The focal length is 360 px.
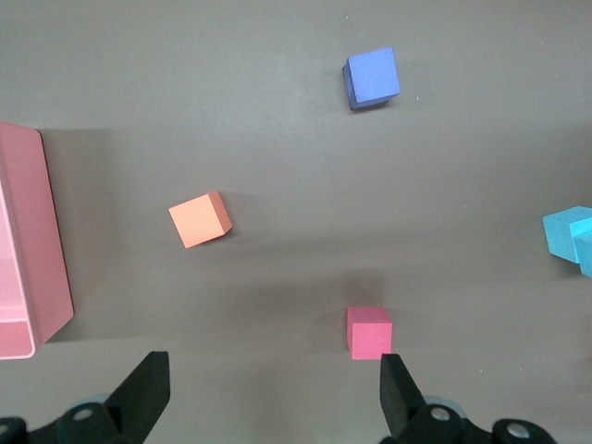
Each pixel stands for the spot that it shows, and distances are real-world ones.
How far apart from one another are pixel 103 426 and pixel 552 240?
2.094 feet

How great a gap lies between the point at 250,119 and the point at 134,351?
1.393ft

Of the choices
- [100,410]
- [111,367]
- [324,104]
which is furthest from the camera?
[111,367]

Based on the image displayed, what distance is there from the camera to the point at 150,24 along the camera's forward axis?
1.650 ft

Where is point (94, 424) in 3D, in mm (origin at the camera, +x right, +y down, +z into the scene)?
(-57, 55, 99)

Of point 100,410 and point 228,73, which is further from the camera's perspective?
point 228,73

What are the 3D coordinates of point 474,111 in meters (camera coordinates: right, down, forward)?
(0.260, -0.169, 0.526)

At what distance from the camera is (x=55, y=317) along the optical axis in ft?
1.731

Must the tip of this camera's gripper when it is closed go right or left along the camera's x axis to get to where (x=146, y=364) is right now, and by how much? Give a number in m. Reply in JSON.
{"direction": "left", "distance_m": 0.047}

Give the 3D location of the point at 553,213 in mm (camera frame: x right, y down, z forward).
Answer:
(398, -20, 555)

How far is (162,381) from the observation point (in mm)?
145

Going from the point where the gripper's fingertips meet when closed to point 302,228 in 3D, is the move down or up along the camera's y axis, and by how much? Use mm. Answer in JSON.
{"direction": "up", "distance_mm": 58}

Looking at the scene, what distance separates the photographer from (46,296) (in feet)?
1.671

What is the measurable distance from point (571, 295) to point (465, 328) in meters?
0.178

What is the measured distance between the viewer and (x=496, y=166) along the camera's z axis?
0.541m

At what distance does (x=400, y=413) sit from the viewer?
0.121 m

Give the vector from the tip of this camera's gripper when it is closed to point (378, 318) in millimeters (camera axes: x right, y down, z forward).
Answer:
(130, 77, 374)

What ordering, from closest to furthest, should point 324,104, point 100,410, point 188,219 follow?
point 100,410 < point 188,219 < point 324,104

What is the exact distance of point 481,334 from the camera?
592mm

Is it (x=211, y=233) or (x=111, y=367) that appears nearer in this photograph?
(x=211, y=233)

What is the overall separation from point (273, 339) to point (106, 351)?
280mm

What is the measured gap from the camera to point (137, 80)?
516mm

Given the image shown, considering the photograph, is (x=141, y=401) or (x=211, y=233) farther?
(x=211, y=233)

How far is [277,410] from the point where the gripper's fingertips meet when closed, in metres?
0.520

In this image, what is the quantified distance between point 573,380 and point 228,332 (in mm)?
593

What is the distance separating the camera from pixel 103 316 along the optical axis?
0.583 m

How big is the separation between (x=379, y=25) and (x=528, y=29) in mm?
213
